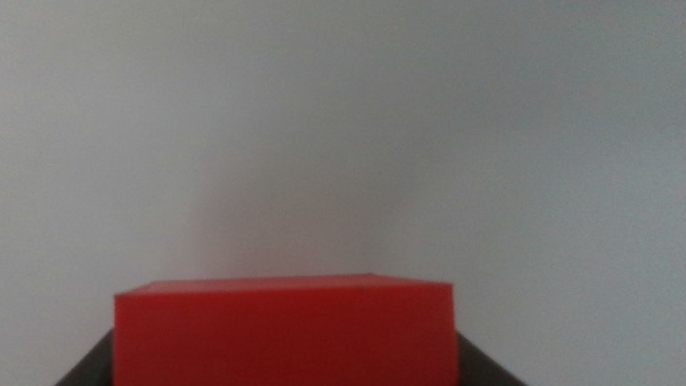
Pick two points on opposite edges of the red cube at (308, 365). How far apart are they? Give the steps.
Actual span ~ 5.3 cm
Edges: (115, 365), (456, 365)
Span in pixels = 456 - 115 = 341 px
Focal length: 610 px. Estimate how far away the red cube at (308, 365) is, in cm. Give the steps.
Depth = focal length * actual span / span in pixels = 610 * 5.3 / 341 = 9.5 cm
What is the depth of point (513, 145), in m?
0.170
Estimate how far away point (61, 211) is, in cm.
16.0
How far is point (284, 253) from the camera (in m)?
0.166
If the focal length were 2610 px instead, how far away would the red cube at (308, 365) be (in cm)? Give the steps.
Depth = focal length * actual span / span in pixels = 2610 * 5.3 / 341 = 40.6 cm
